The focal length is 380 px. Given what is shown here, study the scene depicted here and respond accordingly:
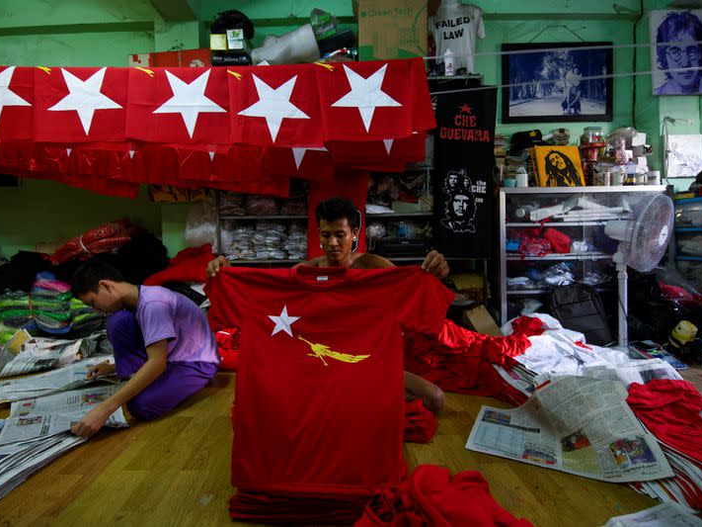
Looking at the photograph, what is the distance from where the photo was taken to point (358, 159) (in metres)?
2.80

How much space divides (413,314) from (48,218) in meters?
4.04

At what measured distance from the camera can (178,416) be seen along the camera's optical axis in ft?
6.49

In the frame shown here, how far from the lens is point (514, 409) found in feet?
6.26

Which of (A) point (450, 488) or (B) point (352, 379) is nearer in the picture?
(A) point (450, 488)

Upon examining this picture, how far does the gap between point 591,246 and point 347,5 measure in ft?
10.1

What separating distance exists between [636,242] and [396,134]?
5.48ft

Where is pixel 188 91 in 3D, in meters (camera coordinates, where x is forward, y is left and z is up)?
(2.46, 1.07, 1.12)

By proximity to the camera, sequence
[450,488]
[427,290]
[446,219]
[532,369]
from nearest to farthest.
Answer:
1. [450,488]
2. [427,290]
3. [532,369]
4. [446,219]

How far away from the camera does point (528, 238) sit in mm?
3379

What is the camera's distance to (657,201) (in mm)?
2433

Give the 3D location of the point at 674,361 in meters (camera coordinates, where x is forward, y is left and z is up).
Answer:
(2.86, -2.34, -0.71)

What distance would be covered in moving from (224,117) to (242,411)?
1963mm

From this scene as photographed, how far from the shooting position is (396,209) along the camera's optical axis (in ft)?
10.8

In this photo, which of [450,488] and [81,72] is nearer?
[450,488]

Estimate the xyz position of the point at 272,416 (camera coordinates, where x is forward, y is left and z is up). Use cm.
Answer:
(123, 26, -50)

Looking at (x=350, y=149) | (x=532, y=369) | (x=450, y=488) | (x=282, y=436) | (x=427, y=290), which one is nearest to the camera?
(x=450, y=488)

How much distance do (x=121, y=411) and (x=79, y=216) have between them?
2749 millimetres

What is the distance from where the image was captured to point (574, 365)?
223cm

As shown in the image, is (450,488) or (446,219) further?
(446,219)

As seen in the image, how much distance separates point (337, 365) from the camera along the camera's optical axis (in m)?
1.31

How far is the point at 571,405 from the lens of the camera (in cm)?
170

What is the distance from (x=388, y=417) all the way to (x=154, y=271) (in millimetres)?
2785
